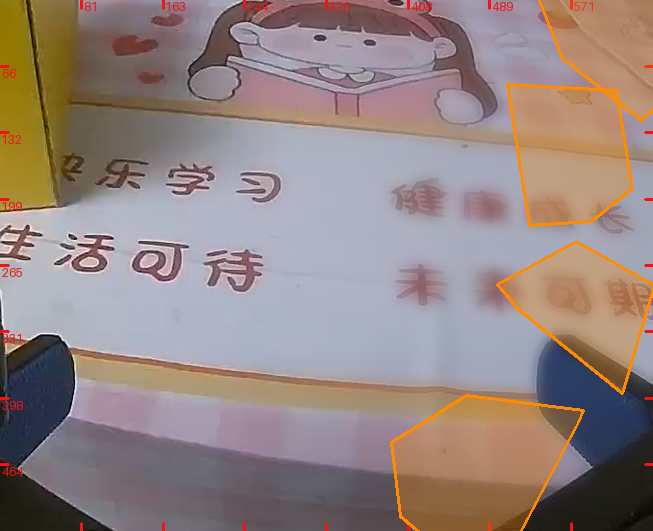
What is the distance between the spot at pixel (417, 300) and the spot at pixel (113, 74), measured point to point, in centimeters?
approximately 26.6 centimetres
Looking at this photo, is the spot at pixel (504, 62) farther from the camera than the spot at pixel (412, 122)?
yes
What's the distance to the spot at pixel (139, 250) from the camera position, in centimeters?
approximately 34.1 centimetres
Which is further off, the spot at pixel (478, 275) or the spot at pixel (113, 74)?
the spot at pixel (113, 74)
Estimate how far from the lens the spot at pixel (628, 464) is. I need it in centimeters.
approximately 7.4 centimetres
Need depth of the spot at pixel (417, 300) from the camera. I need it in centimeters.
approximately 33.3 centimetres
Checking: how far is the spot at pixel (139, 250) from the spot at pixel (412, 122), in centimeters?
approximately 19.5 centimetres
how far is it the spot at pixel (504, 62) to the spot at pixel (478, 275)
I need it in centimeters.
approximately 23.8 centimetres
